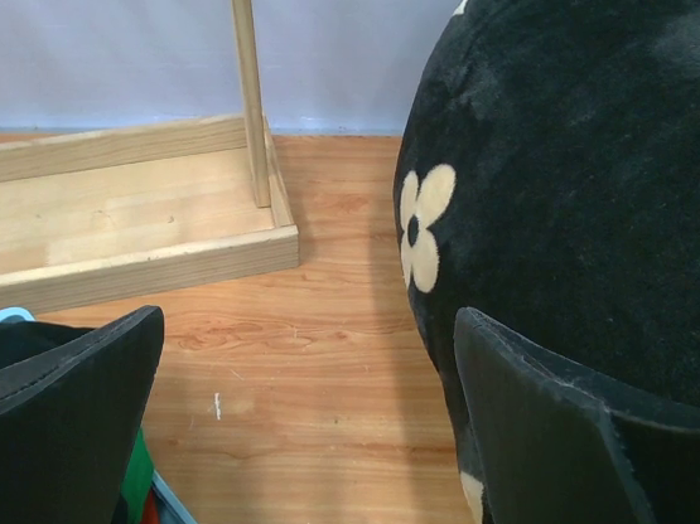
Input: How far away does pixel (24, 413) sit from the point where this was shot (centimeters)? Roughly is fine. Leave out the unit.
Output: 8
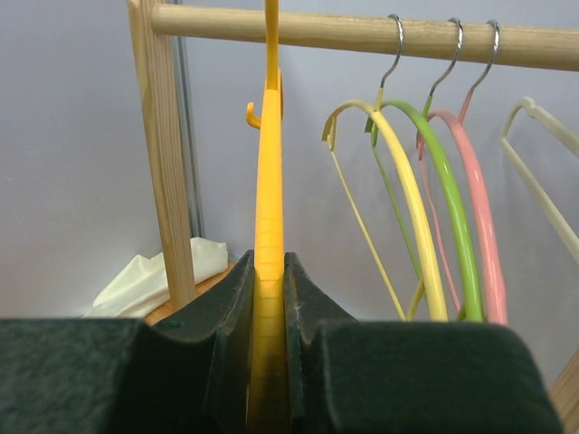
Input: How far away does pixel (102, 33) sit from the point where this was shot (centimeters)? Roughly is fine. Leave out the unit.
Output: 60
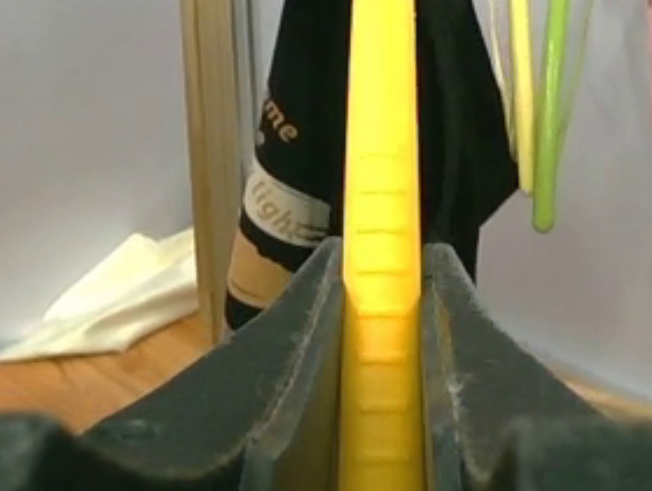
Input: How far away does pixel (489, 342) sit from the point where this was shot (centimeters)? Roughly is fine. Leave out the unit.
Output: 10
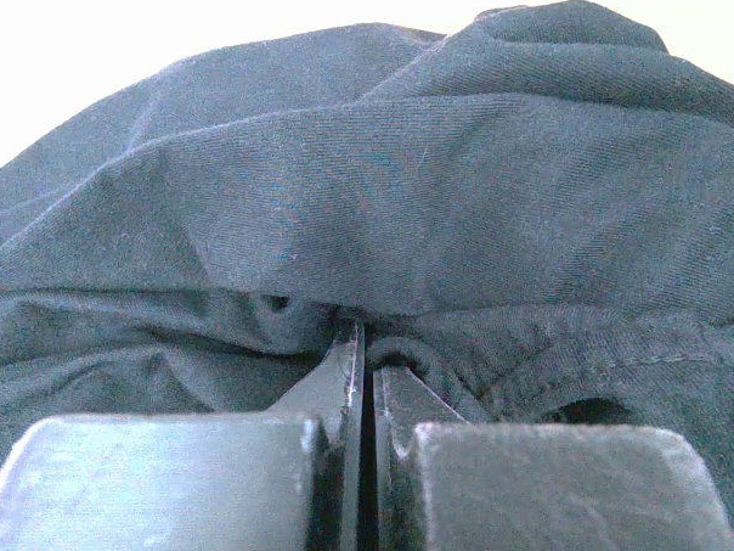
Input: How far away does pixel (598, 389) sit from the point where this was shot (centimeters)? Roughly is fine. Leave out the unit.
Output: 10
